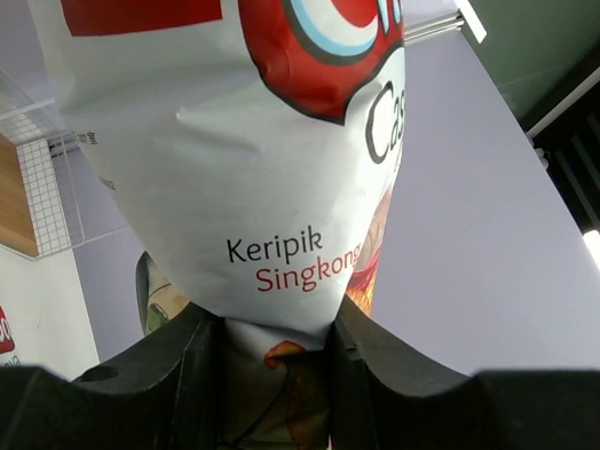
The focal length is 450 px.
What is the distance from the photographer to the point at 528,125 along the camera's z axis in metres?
2.148

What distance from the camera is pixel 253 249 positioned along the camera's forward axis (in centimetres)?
9.8

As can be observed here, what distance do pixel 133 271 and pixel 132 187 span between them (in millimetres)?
824

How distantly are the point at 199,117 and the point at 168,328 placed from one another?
1.89 inches

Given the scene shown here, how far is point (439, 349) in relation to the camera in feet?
2.738

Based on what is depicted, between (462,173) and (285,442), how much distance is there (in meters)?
0.884

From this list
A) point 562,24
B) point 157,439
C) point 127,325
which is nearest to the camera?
point 157,439

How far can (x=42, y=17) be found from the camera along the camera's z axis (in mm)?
79

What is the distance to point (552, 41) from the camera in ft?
5.254

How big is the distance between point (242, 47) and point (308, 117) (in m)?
0.019

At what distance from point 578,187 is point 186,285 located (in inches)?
97.99

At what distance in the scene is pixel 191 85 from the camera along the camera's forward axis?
0.081 m

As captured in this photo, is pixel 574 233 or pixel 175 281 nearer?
pixel 175 281

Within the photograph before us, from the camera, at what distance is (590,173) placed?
6.896 feet

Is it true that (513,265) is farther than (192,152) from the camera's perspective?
Yes

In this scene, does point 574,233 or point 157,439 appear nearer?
point 157,439

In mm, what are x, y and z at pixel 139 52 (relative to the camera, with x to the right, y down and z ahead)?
(-29, -31, 79)

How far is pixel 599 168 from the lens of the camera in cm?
205.7

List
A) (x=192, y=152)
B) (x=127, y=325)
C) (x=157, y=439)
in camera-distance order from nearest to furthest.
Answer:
(x=157, y=439) < (x=192, y=152) < (x=127, y=325)

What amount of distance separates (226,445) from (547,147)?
2517 mm

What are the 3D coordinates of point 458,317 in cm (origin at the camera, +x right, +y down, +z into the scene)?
(29.9, 17.6, 84.9)

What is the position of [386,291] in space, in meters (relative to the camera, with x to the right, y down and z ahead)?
(0.164, 0.127, 0.858)

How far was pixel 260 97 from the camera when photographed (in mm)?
84
